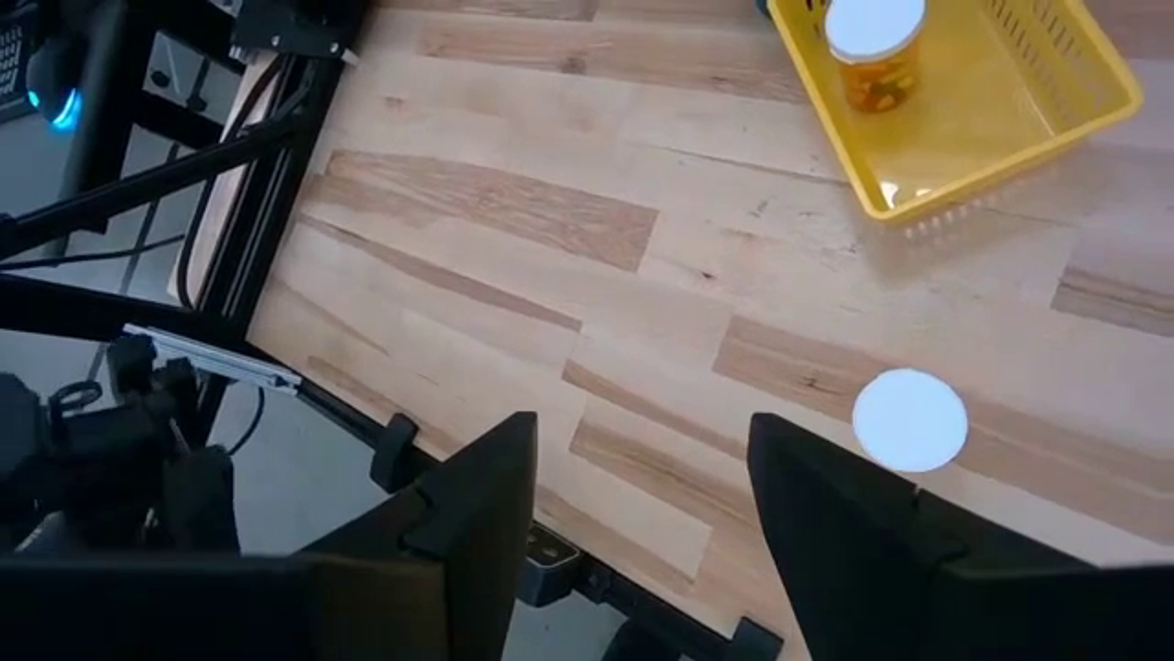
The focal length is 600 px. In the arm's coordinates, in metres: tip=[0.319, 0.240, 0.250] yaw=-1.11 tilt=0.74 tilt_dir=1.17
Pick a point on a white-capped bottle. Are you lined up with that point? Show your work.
White-capped bottle: pixel (877, 57)
Where the gripper would land, going straight down: (844, 439)
Offset right in the image ~ 0.036 m
Offset up in the image ~ 0.187 m
Image right, in the arm's axes = (cos(yaw), sin(yaw)) = (cos(-1.11), sin(-1.11)) = (0.445, -0.896)
Image up, in the arm's axes = (-sin(yaw), cos(yaw)) = (0.896, 0.445)
Move = offset right * image right + offset up * image up = 0.036 * (0.445, -0.896) + 0.187 * (0.896, 0.445) = (0.184, 0.051) m
Goal = tip + move = (0.319, 0.240) + (0.184, 0.051) = (0.503, 0.291) m
Length of the move = sqrt(0.184**2 + 0.051**2) = 0.191 m
Lined up (within 0.02 m)? 0.191 >= 0.02, so no
